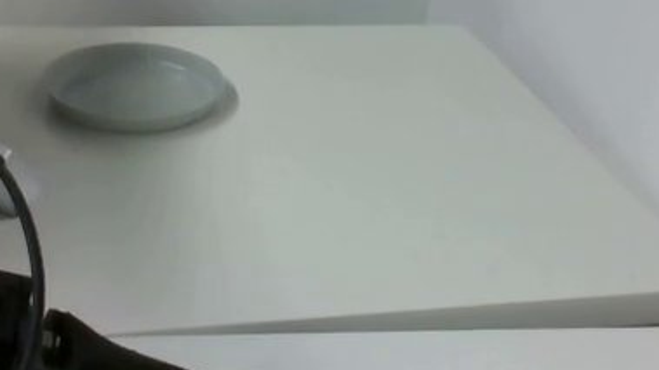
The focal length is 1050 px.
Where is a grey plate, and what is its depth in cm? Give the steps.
Pixel: (129, 87)
Opposite edges: (46, 87), (226, 87)
Size in pixels = 226 - 46 = 180 px
Actual size: about 20.8 cm
Distance from the camera = focal length * actual size / size in pixels = 1050 * 20.8 / 180 = 121.3 cm
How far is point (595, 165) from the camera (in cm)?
112.1
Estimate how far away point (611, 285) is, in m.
0.921
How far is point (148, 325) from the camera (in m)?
0.826
